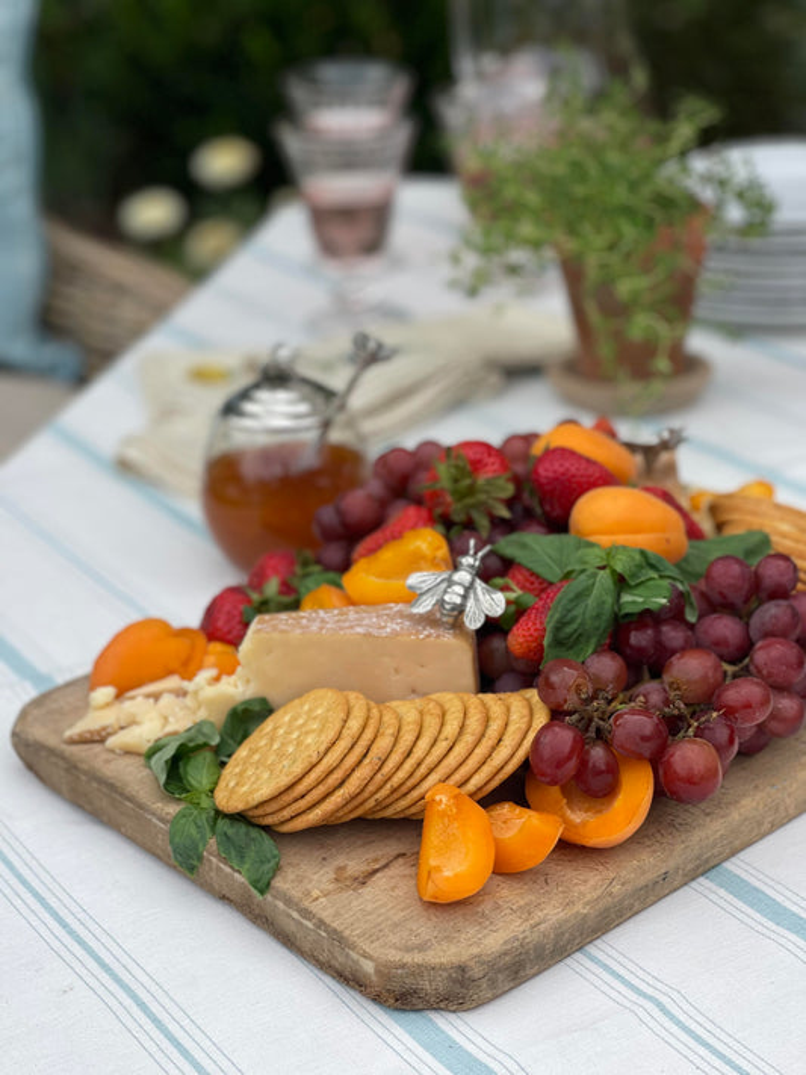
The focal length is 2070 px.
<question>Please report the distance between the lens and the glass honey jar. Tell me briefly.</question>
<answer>1.12 m or so.</answer>
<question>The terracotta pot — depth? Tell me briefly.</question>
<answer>About 1.33 m from the camera.</answer>
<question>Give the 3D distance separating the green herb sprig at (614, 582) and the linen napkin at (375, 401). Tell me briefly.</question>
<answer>The distance is about 0.45 m.</answer>
